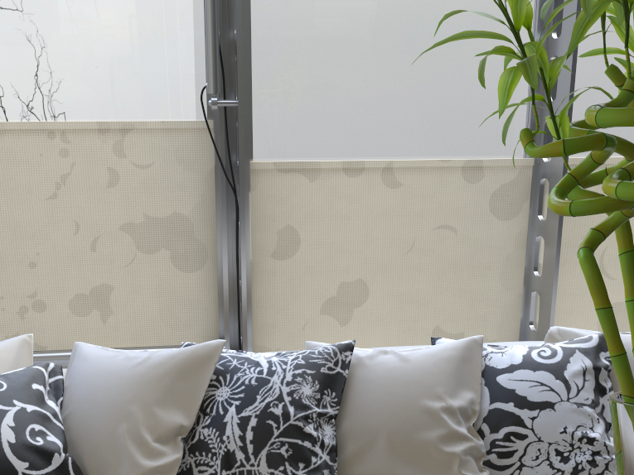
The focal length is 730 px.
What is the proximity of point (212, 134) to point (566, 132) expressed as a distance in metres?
2.65

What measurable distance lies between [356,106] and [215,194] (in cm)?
82

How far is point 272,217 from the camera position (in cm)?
363

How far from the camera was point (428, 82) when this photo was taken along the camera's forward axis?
3.67 m

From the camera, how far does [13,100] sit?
3.41 metres

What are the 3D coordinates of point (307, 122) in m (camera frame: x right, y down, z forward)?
(-0.05, -0.56, 3.62)

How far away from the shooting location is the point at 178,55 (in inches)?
137

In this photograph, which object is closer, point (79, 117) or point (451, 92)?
point (79, 117)

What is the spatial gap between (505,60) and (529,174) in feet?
9.27

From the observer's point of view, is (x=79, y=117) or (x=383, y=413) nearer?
(x=383, y=413)

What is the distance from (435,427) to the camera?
2.12 meters

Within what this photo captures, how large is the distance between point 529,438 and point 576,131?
4.58ft

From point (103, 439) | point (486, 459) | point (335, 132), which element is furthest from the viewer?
point (335, 132)

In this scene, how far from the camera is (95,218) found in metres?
3.51

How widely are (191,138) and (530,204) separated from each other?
1.77 metres

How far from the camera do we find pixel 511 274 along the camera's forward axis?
12.7 feet

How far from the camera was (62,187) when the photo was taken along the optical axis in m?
3.46

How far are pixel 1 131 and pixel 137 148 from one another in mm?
614

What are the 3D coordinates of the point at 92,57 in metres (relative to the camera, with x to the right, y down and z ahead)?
(-1.04, -0.84, 3.42)

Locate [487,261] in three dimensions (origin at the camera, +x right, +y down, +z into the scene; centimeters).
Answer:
(89, 13, 384)

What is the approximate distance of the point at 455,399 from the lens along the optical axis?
2211 millimetres

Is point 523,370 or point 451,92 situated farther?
point 451,92

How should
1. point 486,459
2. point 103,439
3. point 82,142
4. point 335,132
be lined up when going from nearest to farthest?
point 103,439
point 486,459
point 82,142
point 335,132
